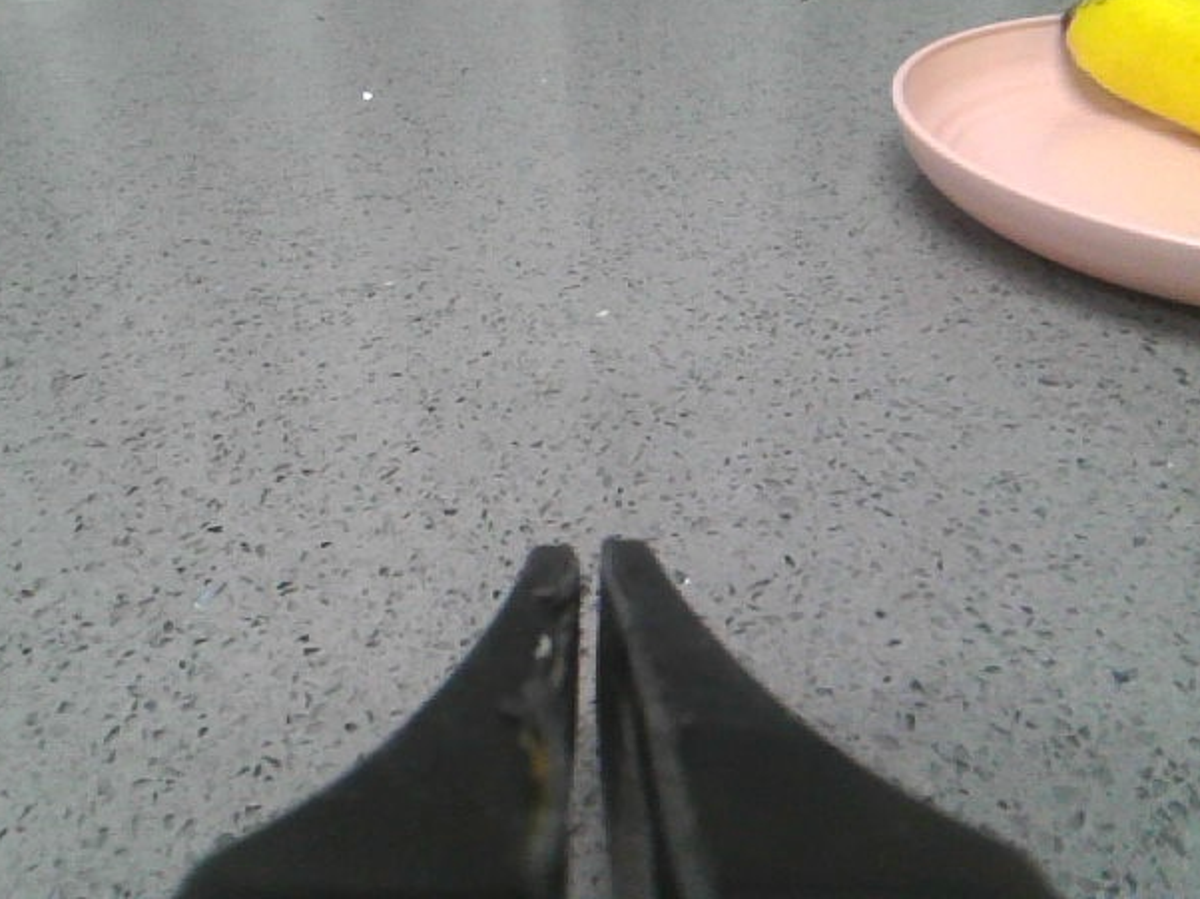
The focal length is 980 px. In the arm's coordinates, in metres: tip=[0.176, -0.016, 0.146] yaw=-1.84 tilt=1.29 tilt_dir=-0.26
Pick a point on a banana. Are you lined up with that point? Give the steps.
Banana: at (1159, 44)
Spot straight below the gripper: (574, 842)
Offset right in the picture ≈ 0.188 m
Offset up in the picture ≈ 0.250 m
Picture right, in the arm's axes = (cos(yaw), sin(yaw)) = (cos(-1.84), sin(-1.84)) = (-0.266, -0.964)
Picture up, in the arm's axes = (-sin(yaw), cos(yaw)) = (0.964, -0.266)
Move = offset right · picture right + offset up · picture up = 0.188 · (-0.266, -0.964) + 0.250 · (0.964, -0.266) = (0.191, -0.248) m
Target = tip + move = (0.176, -0.016) + (0.191, -0.248) = (0.367, -0.264) m
Length of the move = √(0.191² + (-0.248)²) = 0.313 m
Lined up (within 0.02 m)? 0.313 ≥ 0.02, so no
